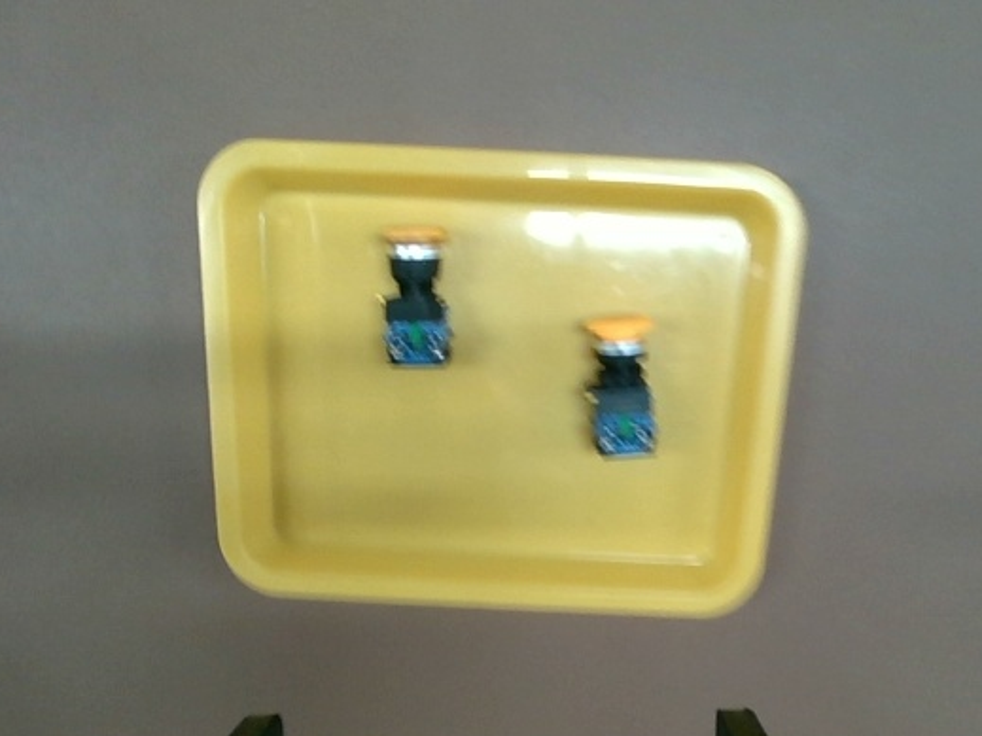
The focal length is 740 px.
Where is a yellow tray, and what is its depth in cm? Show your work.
Pixel: (455, 483)
Opposite edges: (208, 365), (784, 393)
Apparent size = sqrt((784 - 208)^2 + (393 - 365)^2) = 577 px
True size: about 33.2 cm
Distance from the camera = focal length * true size / apparent size = 740 * 33.2 / 577 = 42.6 cm
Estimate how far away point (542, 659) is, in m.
0.490
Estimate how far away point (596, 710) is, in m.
0.499
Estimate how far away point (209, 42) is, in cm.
40.1
